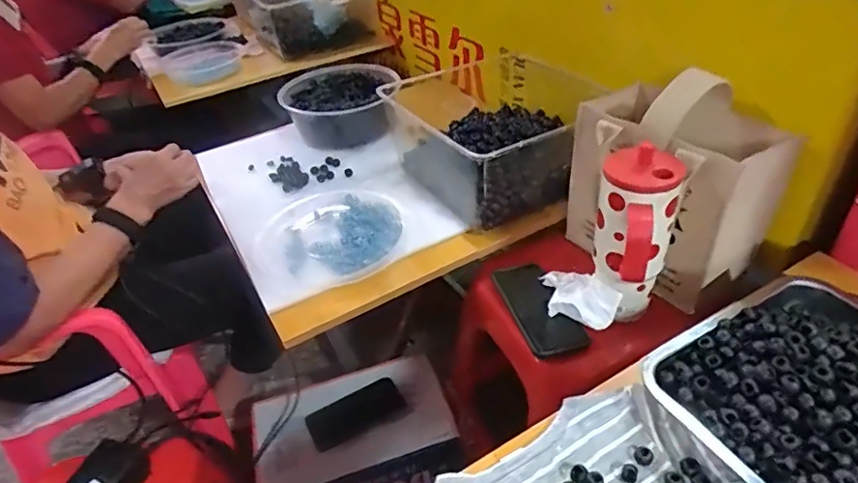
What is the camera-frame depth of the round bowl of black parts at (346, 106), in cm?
110.2
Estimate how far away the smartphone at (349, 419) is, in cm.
95.1
